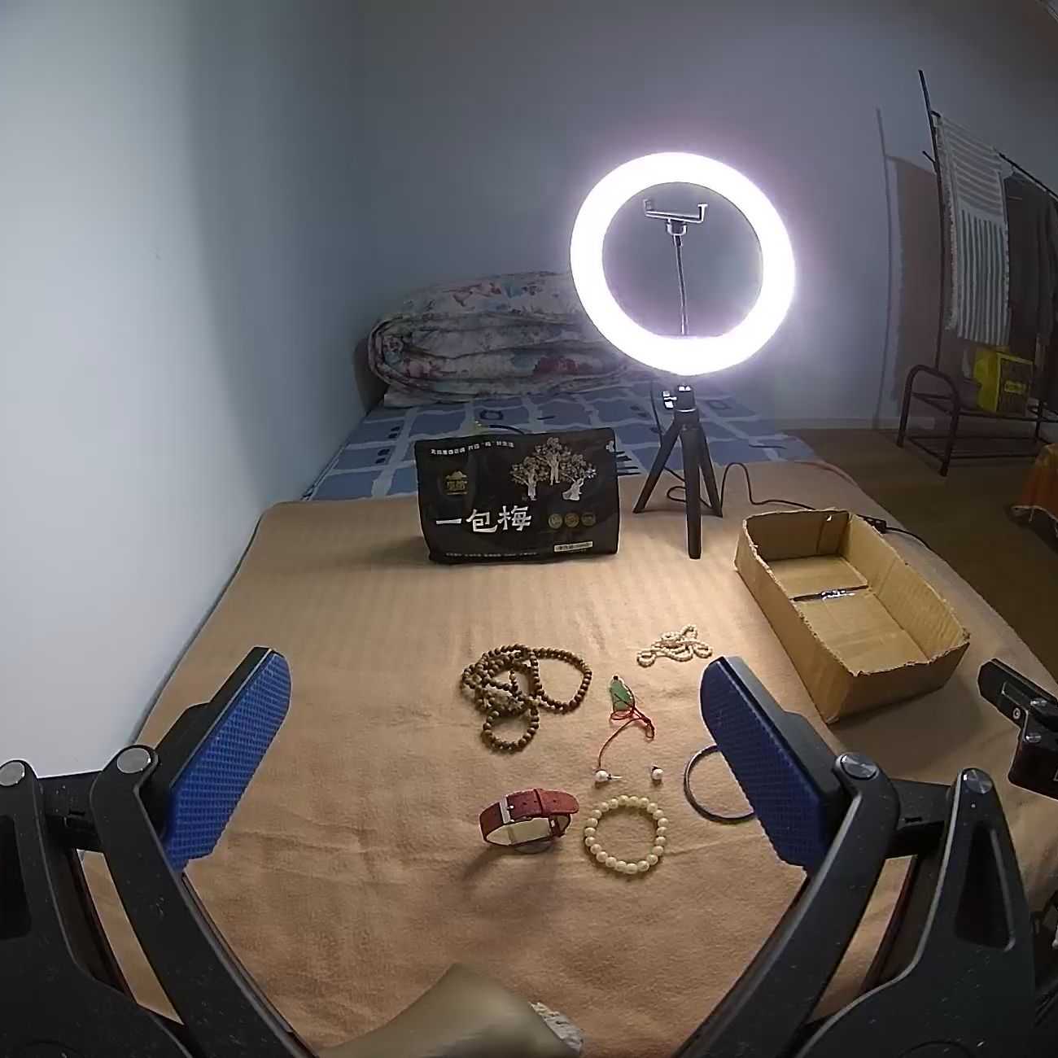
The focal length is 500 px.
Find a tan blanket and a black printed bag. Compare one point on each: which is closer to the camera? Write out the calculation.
Tan blanket: at (359, 619), depth ≈ 52.8 cm
Black printed bag: at (519, 499), depth ≈ 59.4 cm
Comparison: 52.8 < 59.4
Answer: tan blanket
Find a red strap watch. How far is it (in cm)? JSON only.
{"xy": [527, 815], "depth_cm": 26.5}
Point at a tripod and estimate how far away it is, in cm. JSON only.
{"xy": [691, 455], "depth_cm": 58.0}
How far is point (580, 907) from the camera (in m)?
0.242
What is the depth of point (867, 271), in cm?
153.9
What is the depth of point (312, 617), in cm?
53.3
